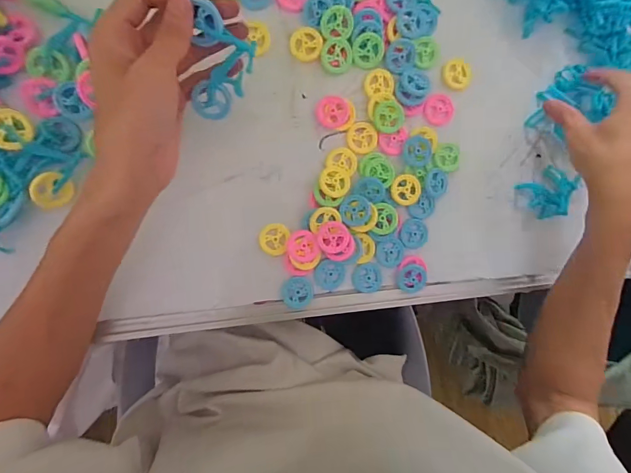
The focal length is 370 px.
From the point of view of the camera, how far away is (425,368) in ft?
1.701

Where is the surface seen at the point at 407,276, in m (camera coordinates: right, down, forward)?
(0.092, 0.040, 0.368)

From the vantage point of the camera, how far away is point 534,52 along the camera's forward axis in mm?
380

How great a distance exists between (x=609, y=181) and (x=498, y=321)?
1.364 feet

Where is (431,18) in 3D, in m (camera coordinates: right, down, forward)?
(0.112, -0.210, 0.353)

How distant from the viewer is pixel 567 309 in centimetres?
35.4

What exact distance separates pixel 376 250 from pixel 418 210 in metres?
0.059

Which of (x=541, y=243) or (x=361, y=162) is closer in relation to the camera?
(x=361, y=162)

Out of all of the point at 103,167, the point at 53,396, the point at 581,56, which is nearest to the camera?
the point at 103,167

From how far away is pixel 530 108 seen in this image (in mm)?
382

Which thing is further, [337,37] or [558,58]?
[558,58]

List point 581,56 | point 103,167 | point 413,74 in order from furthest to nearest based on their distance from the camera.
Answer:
point 581,56 → point 413,74 → point 103,167

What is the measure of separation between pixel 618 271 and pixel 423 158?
0.645 feet

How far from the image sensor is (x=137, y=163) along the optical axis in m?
0.220

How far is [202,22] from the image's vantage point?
237mm

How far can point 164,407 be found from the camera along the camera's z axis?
43.5cm

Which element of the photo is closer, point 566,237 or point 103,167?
point 103,167

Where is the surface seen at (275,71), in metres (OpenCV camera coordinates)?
(-0.036, -0.150, 0.332)

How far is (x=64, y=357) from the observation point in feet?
0.902

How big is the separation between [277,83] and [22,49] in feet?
0.655

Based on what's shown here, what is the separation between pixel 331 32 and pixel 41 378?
366 mm

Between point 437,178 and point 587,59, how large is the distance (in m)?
0.211

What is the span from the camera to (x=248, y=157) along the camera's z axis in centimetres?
34.0
